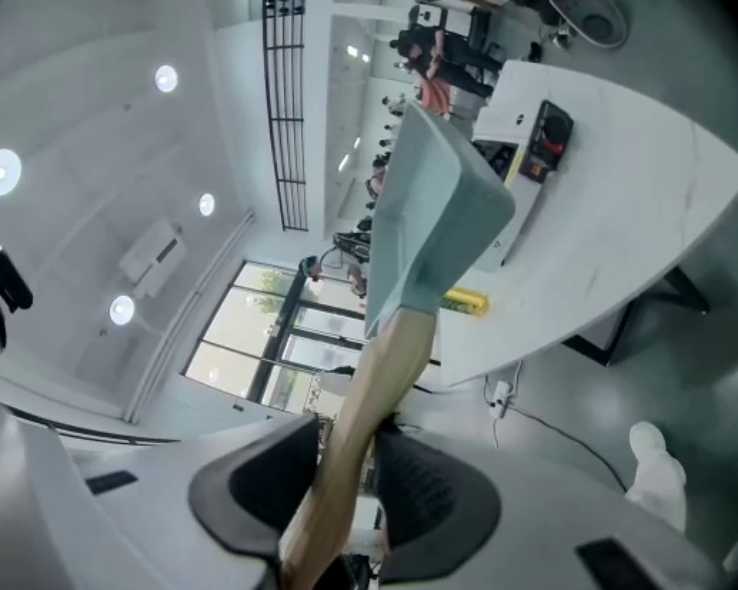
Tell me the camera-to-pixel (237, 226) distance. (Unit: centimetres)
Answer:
547
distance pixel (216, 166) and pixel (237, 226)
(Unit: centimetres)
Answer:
182
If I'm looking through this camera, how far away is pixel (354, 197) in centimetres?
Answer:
616
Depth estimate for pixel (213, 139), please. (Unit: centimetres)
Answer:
361
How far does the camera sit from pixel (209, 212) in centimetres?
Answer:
435
